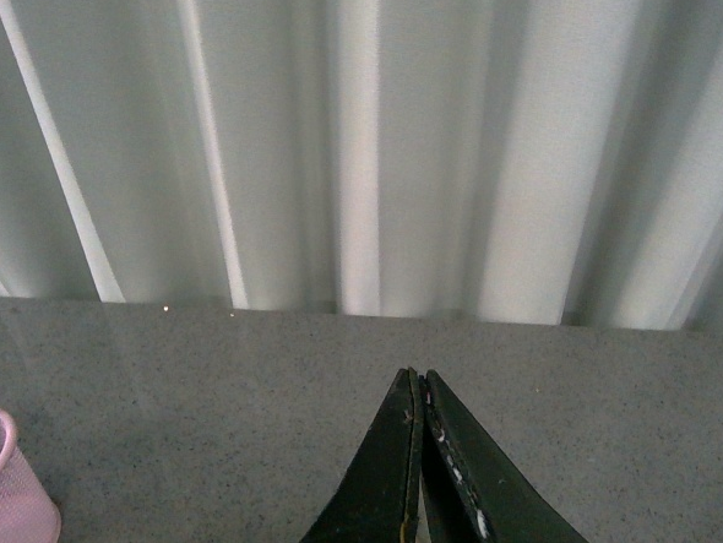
[request] Quick sanity check: pixel x=38, y=240 more than 41 cm out from the camera?
[reply] Yes.
[request] How far away from the viewer does pixel x=363, y=15 sit? Round it. Tell me briefly.
[reply] About 39 cm from the camera.
[request] which one is more distant pixel x=280, y=336 or pixel x=386, y=0
Answer in a sentence.
[reply] I think pixel x=280, y=336.
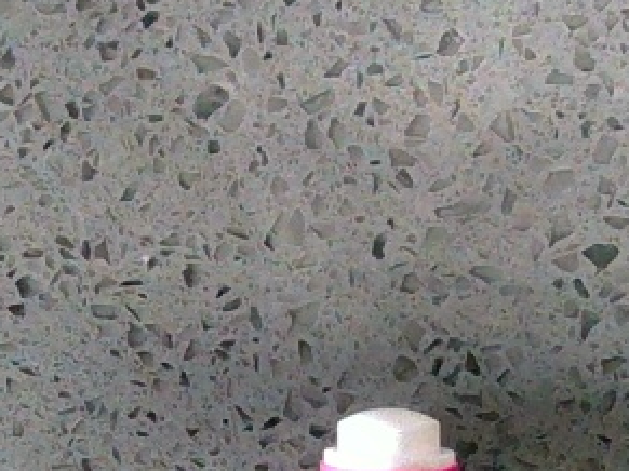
[request] Quick sanity check: pixel x=275, y=139 more than 20 cm out from the camera?
[reply] No.
[request] How far away from the viewer does pixel x=506, y=195 sit? Round it. Tell me briefly.
[reply] About 10 cm from the camera.
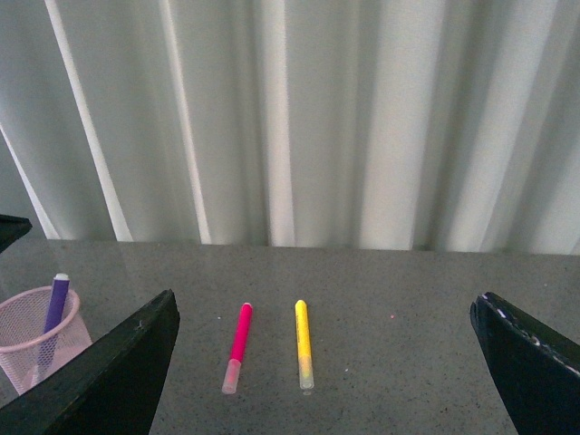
[request] Quick sanity check: pixel x=352, y=417 more than 20 cm out from the camera?
[reply] Yes.
[request] How far away from the viewer does pixel x=291, y=246 sit? Round it. Tell me briefly.
[reply] About 66 cm from the camera.
